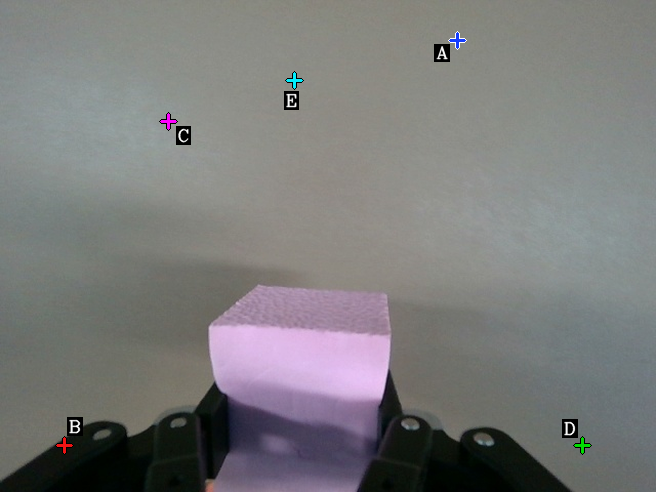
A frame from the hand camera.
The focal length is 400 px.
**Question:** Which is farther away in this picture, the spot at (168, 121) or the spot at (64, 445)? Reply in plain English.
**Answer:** The spot at (168, 121), by depth.

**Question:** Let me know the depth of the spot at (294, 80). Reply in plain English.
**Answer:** I'd estimate 285 mm.

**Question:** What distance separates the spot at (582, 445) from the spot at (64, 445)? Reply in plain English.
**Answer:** The distance is about 353 mm.

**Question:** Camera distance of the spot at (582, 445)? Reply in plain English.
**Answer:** Around 309 mm.

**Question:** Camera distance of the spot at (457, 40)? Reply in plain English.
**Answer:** It's roughly 283 mm from the lens.

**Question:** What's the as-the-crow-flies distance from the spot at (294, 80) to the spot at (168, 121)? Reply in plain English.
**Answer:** It's about 97 mm.

